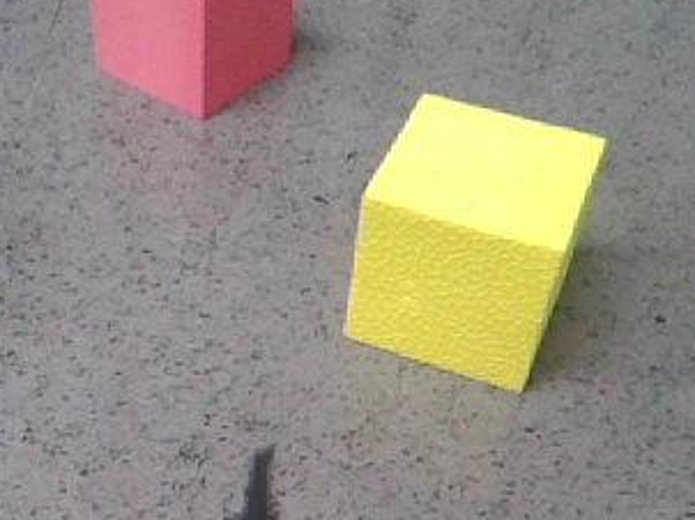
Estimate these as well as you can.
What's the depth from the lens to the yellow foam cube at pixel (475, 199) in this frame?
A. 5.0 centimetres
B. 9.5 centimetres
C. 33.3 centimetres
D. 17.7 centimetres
C
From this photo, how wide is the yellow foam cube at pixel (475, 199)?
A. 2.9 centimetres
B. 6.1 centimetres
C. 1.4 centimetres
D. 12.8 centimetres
B
